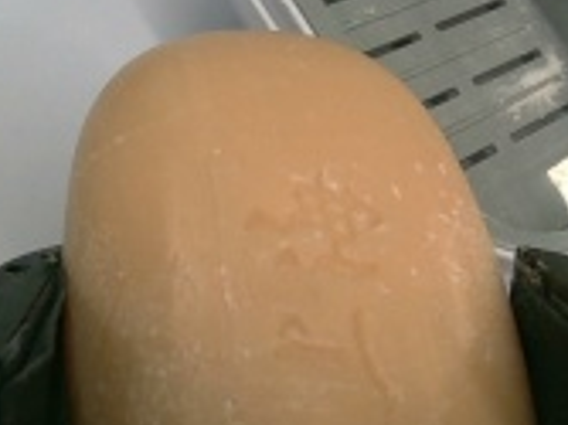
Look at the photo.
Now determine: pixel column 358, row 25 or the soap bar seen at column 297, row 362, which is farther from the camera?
Pixel column 358, row 25.
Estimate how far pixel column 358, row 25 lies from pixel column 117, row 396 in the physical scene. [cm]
About 12.7 centimetres.
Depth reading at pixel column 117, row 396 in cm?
About 6.9 centimetres.
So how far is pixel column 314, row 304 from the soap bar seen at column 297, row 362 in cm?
About 0.6 centimetres.
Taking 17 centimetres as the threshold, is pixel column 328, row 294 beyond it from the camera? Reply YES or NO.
NO.
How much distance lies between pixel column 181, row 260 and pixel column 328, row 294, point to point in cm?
About 1.4 centimetres.
